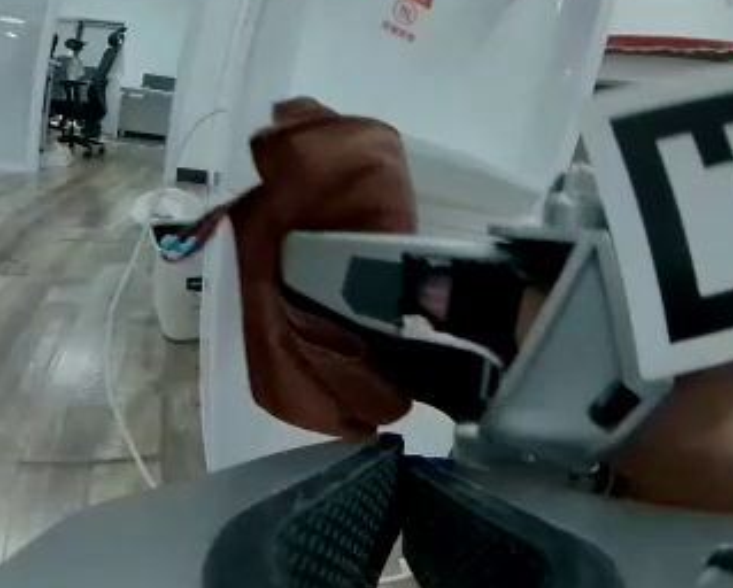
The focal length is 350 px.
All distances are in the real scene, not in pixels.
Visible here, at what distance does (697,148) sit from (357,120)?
0.125 metres

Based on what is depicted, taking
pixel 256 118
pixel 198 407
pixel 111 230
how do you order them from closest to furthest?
1. pixel 256 118
2. pixel 198 407
3. pixel 111 230

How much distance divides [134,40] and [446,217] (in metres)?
6.053

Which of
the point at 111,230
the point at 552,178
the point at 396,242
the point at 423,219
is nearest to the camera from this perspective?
the point at 396,242

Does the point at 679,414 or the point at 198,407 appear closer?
the point at 679,414

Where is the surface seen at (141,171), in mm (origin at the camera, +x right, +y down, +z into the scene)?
(-1734, -927, 2352)

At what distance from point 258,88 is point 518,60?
22.7 centimetres

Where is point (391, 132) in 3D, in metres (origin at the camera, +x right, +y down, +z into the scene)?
(0.011, -0.072, 0.145)

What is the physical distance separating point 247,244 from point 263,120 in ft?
0.254

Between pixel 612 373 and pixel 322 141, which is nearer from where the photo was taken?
pixel 612 373

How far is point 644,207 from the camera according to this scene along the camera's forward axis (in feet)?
0.235

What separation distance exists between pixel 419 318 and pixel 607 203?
2.73 inches

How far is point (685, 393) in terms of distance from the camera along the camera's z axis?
73 mm

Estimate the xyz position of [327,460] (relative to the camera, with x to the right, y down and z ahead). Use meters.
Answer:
(-0.009, 0.036, 0.071)

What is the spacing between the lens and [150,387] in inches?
21.17

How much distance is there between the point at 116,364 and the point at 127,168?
2.544 meters

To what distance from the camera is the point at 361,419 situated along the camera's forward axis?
0.503 ft

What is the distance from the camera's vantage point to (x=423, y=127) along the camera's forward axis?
248 millimetres

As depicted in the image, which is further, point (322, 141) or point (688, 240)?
point (322, 141)

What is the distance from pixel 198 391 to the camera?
55.9 centimetres

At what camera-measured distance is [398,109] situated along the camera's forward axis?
0.766 feet

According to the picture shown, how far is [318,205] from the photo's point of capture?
0.143m

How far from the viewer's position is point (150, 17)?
3.724 m
